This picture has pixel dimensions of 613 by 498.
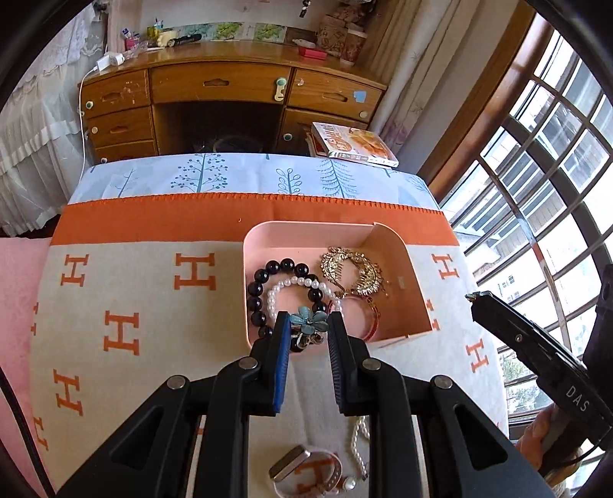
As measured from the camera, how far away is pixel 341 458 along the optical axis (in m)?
0.165

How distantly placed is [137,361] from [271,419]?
0.138m

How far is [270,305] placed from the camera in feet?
0.734

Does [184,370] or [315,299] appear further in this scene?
[315,299]

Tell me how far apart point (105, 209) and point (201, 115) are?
92.2 centimetres

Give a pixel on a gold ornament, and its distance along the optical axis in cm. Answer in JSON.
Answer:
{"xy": [351, 268], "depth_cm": 27.4}

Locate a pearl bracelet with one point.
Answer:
[295, 282]

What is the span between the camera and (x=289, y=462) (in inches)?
5.65

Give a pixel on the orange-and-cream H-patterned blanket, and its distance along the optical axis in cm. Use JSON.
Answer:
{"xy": [153, 307], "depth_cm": 19.9}

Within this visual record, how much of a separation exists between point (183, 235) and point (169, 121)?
85.0 cm

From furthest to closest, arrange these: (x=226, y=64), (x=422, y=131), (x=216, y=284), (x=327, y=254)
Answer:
(x=422, y=131)
(x=226, y=64)
(x=327, y=254)
(x=216, y=284)

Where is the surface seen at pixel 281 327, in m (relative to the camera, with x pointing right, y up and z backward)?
(-0.011, -0.031, -0.106)

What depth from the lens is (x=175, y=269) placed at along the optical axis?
225mm

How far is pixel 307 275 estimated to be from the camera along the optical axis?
9.67 inches

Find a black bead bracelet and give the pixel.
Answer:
[255, 295]

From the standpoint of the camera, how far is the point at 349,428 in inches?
7.26

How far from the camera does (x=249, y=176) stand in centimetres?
32.1

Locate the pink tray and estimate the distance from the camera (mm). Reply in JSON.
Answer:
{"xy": [307, 234], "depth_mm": 252}

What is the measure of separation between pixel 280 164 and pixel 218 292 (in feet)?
0.744

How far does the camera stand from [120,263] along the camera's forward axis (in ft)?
0.683

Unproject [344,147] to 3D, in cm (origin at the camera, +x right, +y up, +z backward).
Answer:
(10.9, 31.6, -60.0)

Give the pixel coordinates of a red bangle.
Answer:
(375, 318)

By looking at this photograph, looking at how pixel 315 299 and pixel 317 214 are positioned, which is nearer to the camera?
pixel 315 299
